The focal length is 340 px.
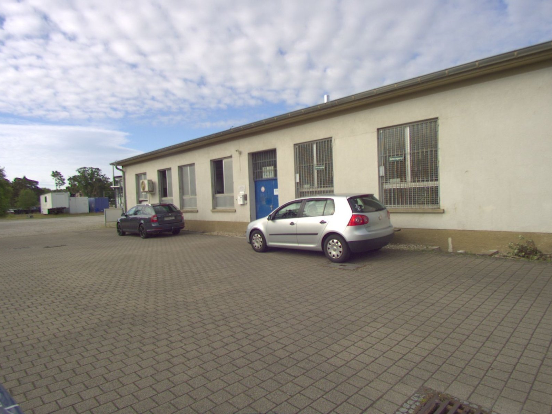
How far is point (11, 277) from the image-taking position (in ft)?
23.3

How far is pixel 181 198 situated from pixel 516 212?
14.3 meters

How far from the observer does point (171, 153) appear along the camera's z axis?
58.4ft

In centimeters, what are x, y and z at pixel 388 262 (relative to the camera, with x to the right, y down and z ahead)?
(234, 113, 736)

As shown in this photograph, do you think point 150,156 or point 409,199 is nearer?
point 409,199

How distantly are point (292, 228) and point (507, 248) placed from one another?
475 centimetres

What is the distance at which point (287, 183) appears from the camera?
485 inches

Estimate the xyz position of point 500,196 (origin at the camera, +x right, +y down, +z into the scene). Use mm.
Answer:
(4958, -234, 7934)

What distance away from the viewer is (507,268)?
246 inches

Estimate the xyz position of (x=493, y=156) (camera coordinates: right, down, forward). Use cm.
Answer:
(484, -110, 800)

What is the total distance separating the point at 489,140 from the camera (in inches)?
316

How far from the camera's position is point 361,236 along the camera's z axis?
7287 millimetres

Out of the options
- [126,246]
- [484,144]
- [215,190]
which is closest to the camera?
[484,144]

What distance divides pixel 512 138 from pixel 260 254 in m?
6.27

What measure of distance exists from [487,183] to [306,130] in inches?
217

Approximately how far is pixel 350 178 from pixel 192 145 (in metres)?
8.30

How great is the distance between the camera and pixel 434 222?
8932mm

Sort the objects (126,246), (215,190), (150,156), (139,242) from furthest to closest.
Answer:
(150,156) → (215,190) → (139,242) → (126,246)

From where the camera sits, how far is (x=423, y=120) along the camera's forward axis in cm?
914

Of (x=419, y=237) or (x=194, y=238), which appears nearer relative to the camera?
(x=419, y=237)

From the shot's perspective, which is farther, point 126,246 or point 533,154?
point 126,246

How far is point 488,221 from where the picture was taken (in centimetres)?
814

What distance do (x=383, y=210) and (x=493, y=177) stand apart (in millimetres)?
2595
